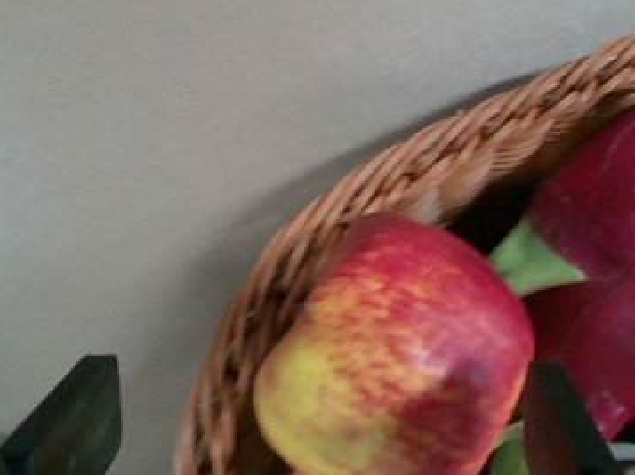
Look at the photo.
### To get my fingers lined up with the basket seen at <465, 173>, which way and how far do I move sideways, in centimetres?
4.5 cm to the right.

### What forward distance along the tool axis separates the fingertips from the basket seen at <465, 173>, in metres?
0.081 m.

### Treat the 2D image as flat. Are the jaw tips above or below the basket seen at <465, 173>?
Below.

